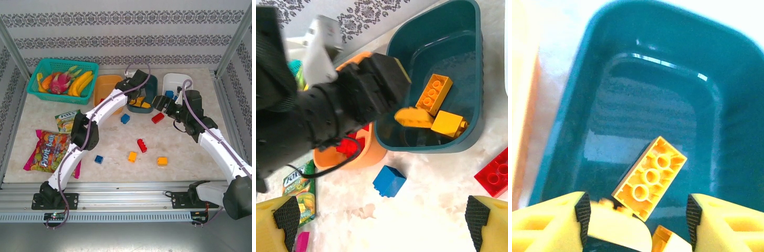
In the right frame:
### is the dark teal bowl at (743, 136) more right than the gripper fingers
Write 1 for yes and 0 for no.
1

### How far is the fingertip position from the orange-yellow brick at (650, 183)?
0.078 metres.

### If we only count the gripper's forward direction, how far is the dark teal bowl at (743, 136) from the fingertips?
0.103 metres.

